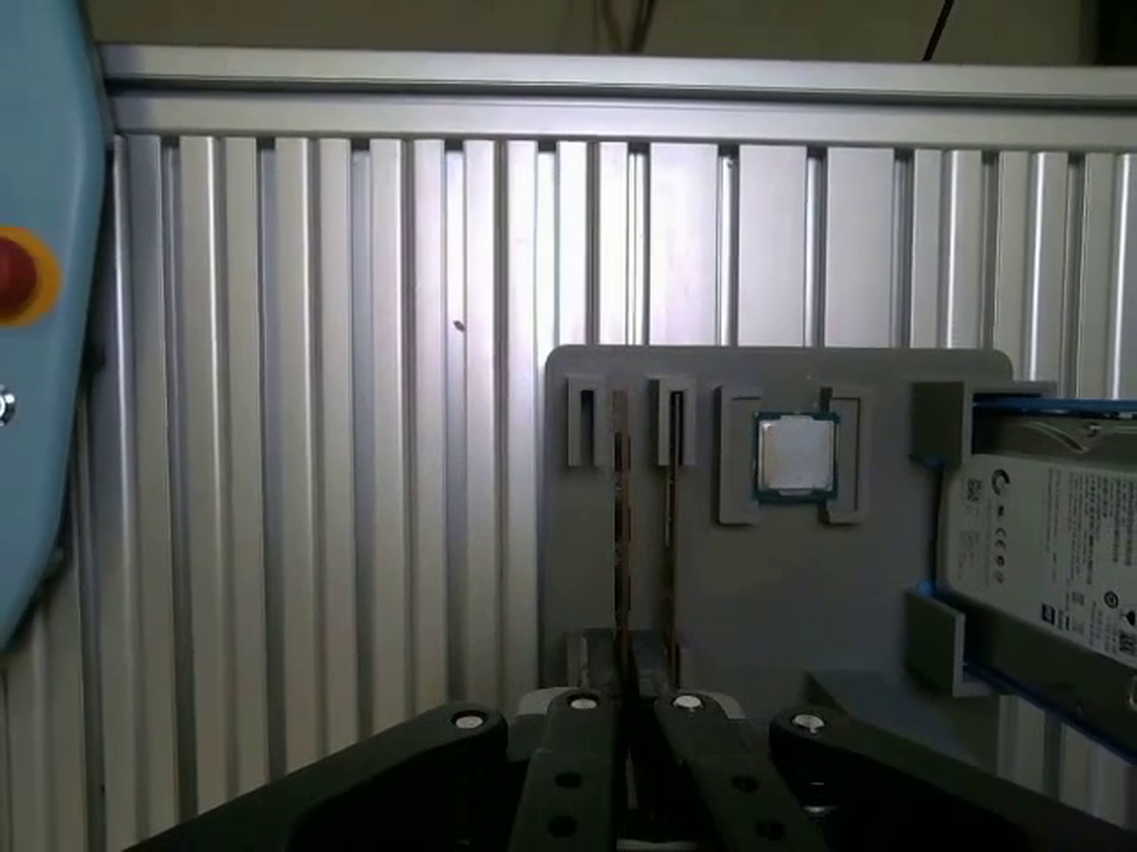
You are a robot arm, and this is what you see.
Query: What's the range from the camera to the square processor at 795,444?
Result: That's 29.1 cm.
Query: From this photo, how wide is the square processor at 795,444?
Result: About 3.4 cm, judging by the image.
